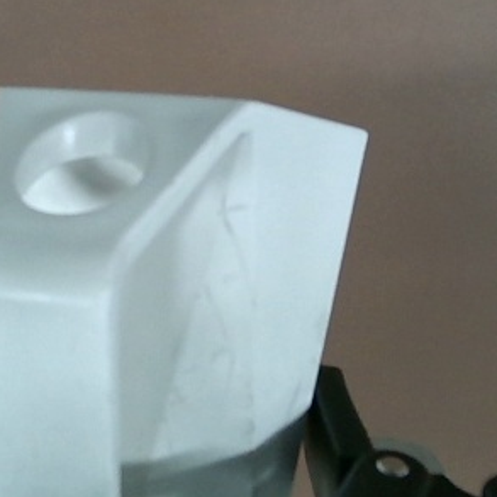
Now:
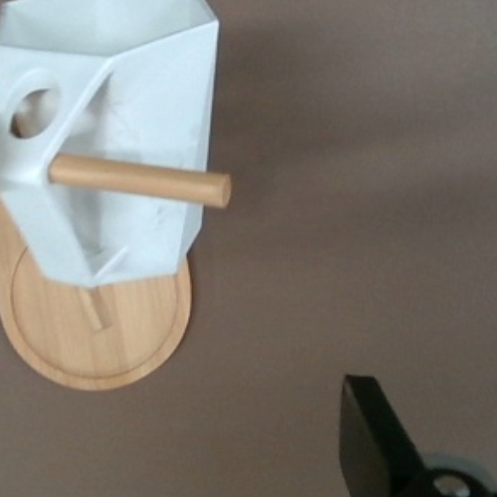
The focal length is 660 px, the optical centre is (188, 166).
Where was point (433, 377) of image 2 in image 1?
hidden
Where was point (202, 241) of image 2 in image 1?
out of view
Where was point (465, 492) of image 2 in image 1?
on the gripper
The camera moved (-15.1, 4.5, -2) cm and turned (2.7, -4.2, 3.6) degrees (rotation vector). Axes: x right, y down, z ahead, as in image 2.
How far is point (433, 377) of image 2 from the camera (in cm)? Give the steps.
Same point in image 1: hidden, so can't triangulate
Depth ≈ 48.8 cm
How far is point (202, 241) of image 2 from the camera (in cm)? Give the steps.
Same point in image 1: out of view, so can't triangulate
Depth ≈ 47.3 cm
